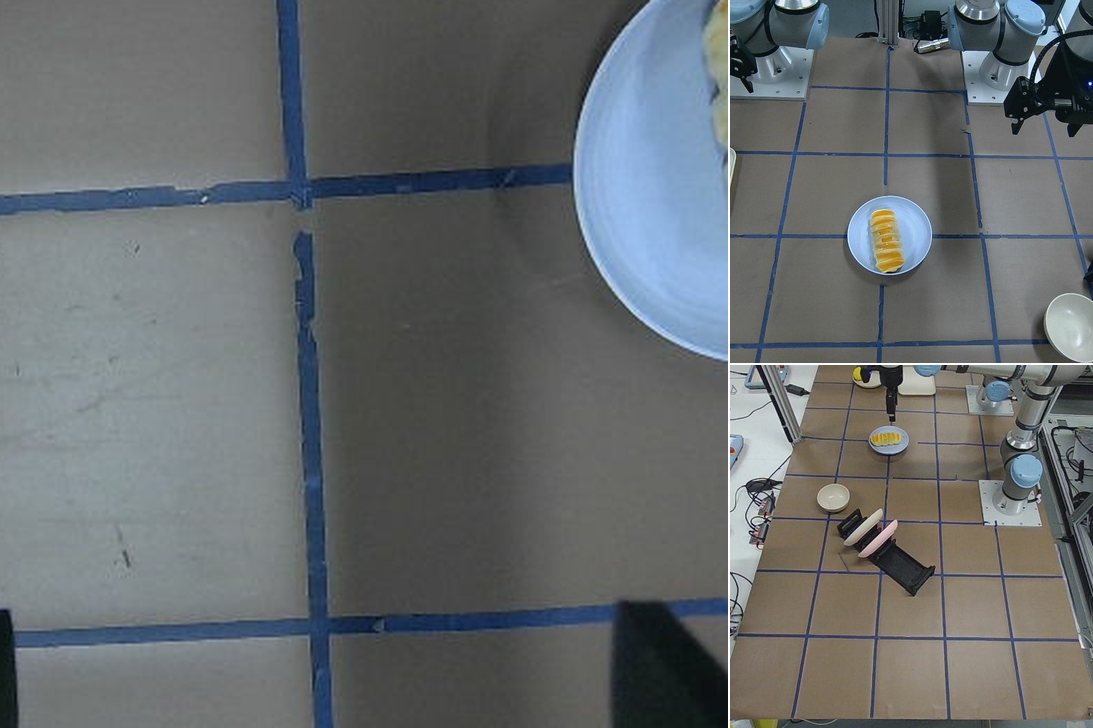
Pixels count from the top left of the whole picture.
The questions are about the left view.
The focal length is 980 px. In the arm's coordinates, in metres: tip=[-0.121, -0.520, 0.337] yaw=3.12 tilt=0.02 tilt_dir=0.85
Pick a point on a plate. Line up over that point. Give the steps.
Plate: at (648, 214)
Spot straight below the gripper: (265, 304)
Error right in the picture ≈ 0.192 m
Error up in the picture ≈ 0.043 m
Picture right, in the arm's axes = (cos(yaw), sin(yaw)) = (cos(3.12), sin(3.12)) = (-1.000, 0.022)
Picture up, in the arm's axes = (-sin(yaw), cos(yaw)) = (-0.022, -1.000)
Move = error right × picture right + error up × picture up = 0.192 × (-1.000, 0.022) + 0.043 × (-0.022, -1.000) = (-0.193, -0.039) m
Target = tip + move = (-0.121, -0.520) + (-0.193, -0.039) = (-0.314, -0.559) m
Distance to move = √((-0.193)² + (-0.039)²) = 0.197 m
Lined up already (within 0.02 m)? 0.197 ≥ 0.02, so no
